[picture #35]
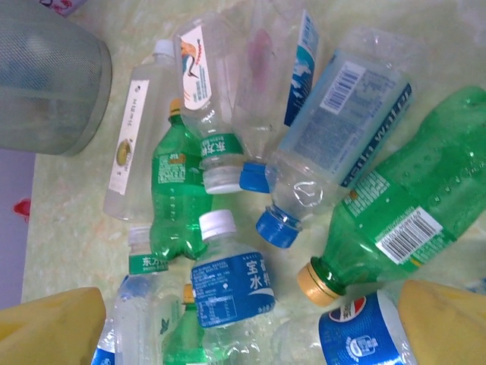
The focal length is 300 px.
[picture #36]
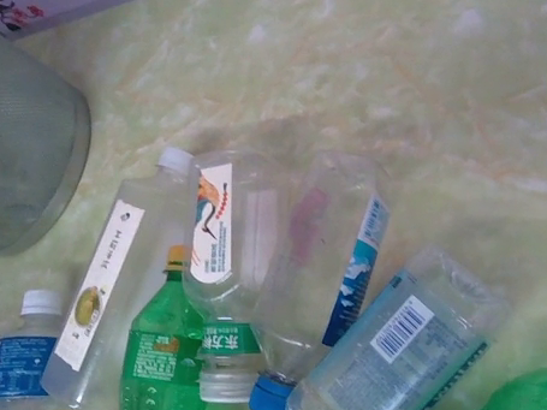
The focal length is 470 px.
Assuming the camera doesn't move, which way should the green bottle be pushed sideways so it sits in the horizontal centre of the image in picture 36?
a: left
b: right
b
